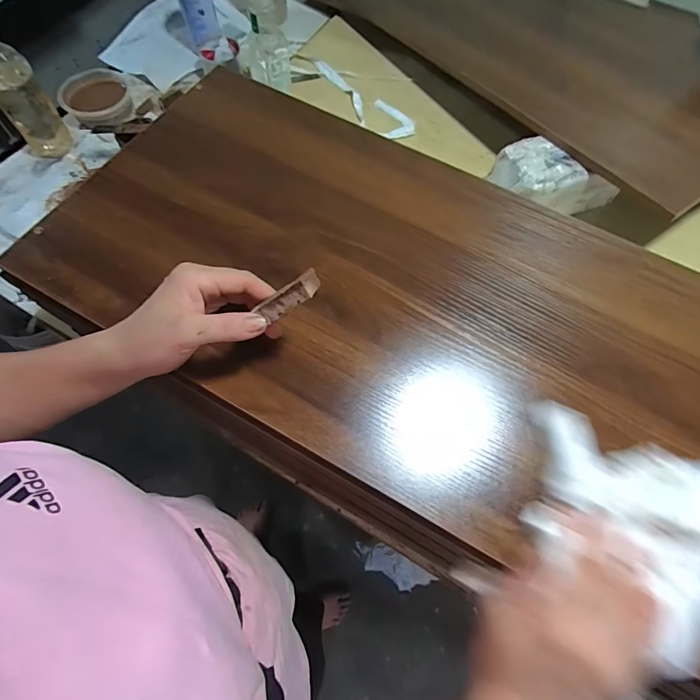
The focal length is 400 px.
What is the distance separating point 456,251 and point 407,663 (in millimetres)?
1239

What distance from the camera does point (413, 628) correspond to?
3.964 feet

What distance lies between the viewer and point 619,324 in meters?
0.392

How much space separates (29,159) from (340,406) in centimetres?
78.4

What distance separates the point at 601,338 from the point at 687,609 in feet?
0.712

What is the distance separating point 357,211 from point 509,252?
165 millimetres

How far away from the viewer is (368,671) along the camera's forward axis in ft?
3.825

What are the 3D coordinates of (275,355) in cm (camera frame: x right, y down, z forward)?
(-6.7, 0.5, 36.1)

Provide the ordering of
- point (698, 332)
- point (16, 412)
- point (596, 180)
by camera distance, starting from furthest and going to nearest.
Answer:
point (596, 180) > point (698, 332) > point (16, 412)

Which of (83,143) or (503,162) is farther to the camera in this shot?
(83,143)

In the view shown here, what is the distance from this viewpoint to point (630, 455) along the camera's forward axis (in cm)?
33.3

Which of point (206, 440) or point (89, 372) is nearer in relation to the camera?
point (89, 372)

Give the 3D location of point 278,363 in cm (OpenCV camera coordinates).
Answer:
(-6.4, 1.2, 35.9)

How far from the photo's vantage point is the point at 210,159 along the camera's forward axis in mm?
446

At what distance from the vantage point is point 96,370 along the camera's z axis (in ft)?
1.020

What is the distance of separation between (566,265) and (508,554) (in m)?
0.285

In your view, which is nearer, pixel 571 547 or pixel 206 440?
pixel 571 547

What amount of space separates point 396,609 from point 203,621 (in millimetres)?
1199

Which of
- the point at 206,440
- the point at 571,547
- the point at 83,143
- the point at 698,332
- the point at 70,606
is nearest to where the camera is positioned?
the point at 70,606

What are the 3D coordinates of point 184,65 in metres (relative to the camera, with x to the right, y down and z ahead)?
(-0.334, -0.572, 0.812)

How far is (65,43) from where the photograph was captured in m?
1.241

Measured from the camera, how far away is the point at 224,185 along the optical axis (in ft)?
1.429

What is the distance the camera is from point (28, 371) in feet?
1.045
